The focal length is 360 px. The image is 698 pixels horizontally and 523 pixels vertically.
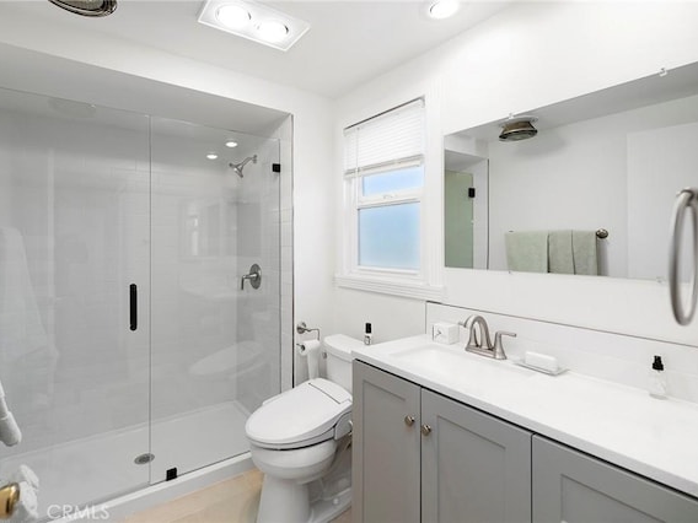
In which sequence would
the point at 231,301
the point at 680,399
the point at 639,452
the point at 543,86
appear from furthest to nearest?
1. the point at 231,301
2. the point at 543,86
3. the point at 680,399
4. the point at 639,452

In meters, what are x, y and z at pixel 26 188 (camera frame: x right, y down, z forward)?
(-1.82, -0.41, 1.97)

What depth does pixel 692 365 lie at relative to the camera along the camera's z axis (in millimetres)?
1087

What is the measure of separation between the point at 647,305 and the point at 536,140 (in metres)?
0.73

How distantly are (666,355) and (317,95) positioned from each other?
2.27 metres

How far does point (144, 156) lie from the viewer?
2.24 m

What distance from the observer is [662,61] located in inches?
44.4

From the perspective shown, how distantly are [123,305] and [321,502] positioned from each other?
66.2 inches

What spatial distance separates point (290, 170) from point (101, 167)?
1155mm

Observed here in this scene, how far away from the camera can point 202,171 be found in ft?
8.03

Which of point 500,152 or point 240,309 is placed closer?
point 500,152

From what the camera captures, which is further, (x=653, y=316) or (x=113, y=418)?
(x=113, y=418)

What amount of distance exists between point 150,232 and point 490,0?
2.21 m

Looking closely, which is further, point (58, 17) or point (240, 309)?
point (240, 309)

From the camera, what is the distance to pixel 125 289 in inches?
88.5

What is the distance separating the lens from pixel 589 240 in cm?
130

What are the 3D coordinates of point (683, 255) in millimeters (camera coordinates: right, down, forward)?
(1007, -17, 1101)

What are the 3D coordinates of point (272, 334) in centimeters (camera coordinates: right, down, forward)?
(-55, 52, 252)

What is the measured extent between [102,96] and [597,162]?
2471mm

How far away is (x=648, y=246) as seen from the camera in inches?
46.3

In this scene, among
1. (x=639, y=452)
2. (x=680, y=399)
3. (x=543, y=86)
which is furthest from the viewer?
(x=543, y=86)

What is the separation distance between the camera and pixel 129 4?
150 cm

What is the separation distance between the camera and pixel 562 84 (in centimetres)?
136
